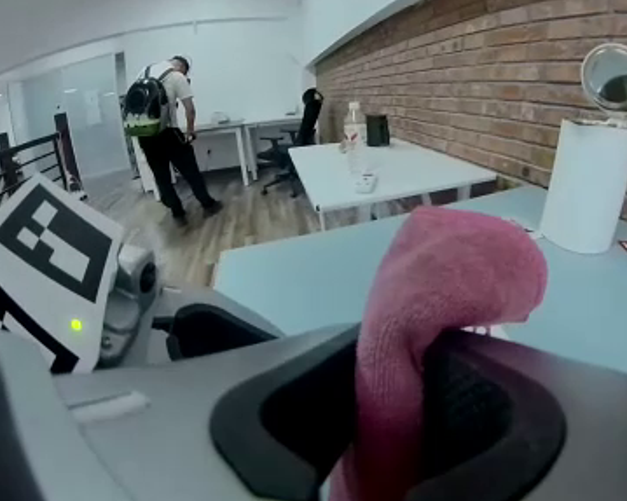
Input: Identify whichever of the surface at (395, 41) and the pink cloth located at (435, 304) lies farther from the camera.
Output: The surface at (395, 41).
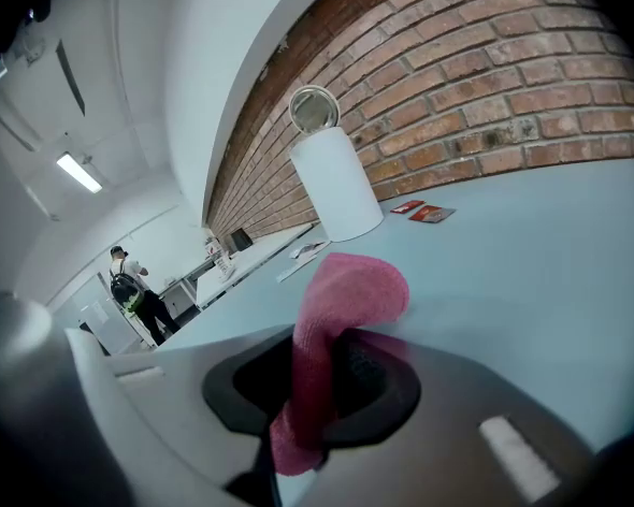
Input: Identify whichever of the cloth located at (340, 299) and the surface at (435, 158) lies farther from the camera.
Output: The surface at (435, 158).
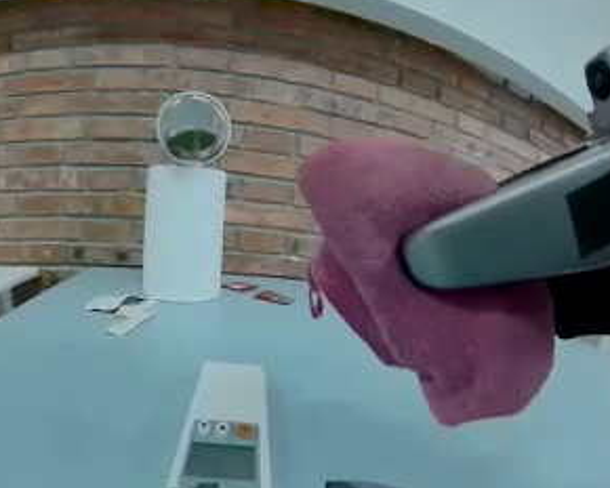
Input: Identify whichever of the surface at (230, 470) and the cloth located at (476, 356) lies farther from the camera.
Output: The surface at (230, 470).
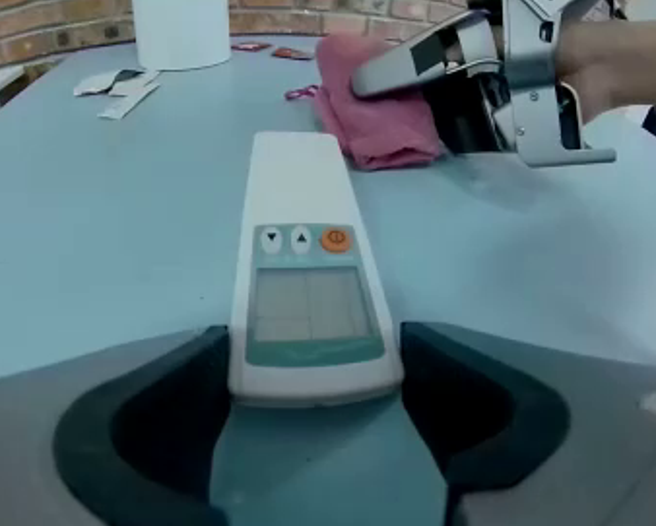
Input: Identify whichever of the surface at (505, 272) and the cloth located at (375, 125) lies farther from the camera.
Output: The cloth located at (375, 125).
